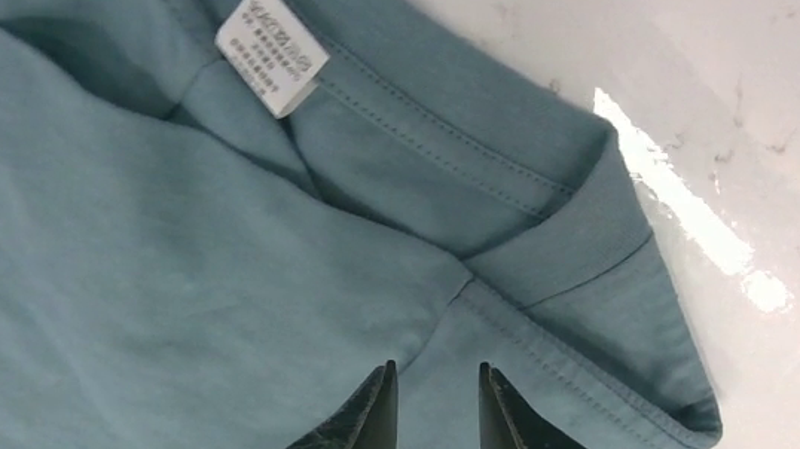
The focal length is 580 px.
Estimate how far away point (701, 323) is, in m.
0.167
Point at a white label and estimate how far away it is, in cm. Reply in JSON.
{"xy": [265, 42], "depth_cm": 13.8}
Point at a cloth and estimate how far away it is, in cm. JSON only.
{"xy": [197, 265], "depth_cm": 16.7}
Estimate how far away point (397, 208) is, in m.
0.158
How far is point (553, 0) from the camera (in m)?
0.138
